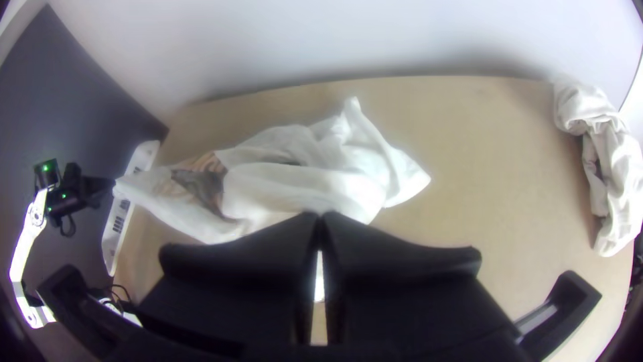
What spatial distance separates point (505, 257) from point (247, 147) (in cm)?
37.9

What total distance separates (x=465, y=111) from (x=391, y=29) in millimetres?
246

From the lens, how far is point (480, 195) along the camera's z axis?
0.750 feet

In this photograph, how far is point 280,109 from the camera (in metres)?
0.47

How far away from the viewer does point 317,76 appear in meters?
0.61

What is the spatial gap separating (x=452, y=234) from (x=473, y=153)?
0.372 feet

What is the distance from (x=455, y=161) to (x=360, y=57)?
1.173 ft

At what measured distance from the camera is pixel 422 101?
33.6 cm

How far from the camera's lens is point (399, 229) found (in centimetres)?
25.4

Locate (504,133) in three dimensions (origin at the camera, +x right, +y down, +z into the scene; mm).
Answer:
(256, -28, 248)

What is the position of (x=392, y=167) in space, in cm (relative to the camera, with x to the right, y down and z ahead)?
(7.9, 1.6, 25.0)

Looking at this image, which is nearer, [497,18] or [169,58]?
[497,18]

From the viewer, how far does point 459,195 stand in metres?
0.24

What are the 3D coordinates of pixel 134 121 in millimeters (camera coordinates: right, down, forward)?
(-1355, -232, 1246)

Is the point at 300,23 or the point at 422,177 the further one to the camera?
the point at 300,23

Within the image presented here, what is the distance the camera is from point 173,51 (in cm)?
66.2

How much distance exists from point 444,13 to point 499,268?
0.44 m

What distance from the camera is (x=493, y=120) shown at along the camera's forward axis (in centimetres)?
26.5

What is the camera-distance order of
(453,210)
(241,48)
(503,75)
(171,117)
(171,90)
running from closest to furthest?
(453,210) → (503,75) → (241,48) → (171,90) → (171,117)

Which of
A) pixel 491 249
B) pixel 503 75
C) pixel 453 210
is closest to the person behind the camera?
pixel 491 249

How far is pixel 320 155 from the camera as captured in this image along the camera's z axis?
0.27 metres

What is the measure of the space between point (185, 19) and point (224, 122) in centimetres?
36.5

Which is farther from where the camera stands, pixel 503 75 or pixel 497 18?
pixel 503 75
